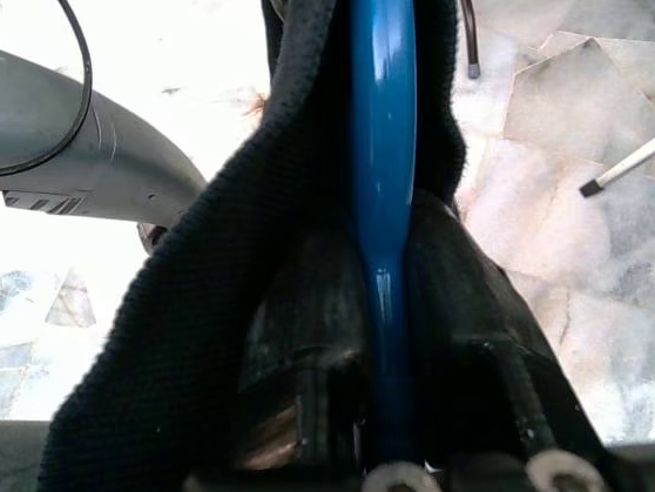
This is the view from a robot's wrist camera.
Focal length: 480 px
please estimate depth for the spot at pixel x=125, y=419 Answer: roughly 6.7 cm
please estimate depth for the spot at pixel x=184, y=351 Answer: roughly 7.0 cm
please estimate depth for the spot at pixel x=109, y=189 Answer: roughly 34.1 cm
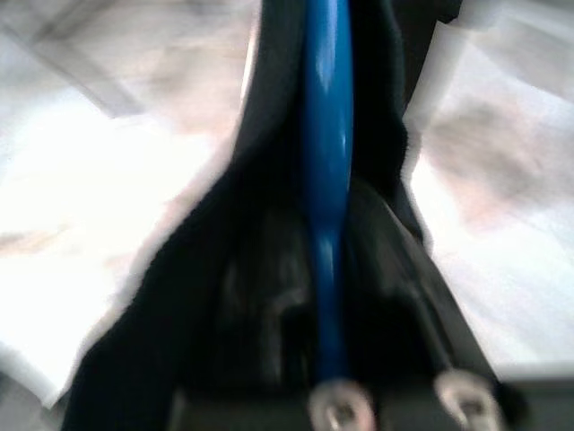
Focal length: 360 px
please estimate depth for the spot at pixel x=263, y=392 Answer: roughly 6.3 cm
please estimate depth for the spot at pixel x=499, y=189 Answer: roughly 90.2 cm
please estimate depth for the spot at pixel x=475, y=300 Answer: roughly 78.6 cm
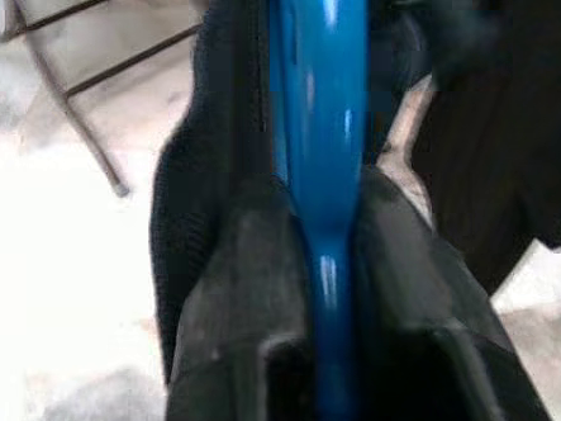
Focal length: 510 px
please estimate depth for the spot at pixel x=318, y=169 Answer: roughly 7.1 cm
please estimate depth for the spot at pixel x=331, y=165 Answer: roughly 7.0 cm
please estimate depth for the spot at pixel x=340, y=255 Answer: roughly 7.1 cm
